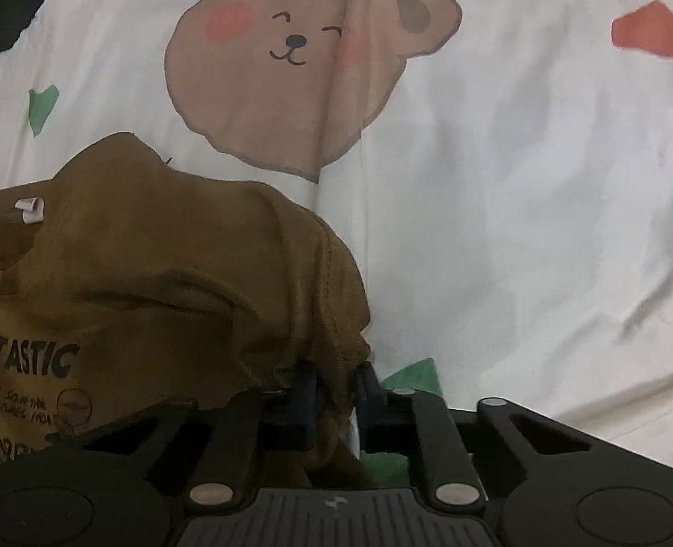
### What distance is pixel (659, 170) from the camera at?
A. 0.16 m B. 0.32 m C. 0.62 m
A

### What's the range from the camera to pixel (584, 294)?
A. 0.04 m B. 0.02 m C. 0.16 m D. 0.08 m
C

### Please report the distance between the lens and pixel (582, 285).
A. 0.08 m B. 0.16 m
B

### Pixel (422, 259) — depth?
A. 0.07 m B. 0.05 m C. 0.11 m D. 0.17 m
D

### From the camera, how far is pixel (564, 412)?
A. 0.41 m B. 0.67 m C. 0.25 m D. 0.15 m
D

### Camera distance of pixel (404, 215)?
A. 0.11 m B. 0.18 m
B

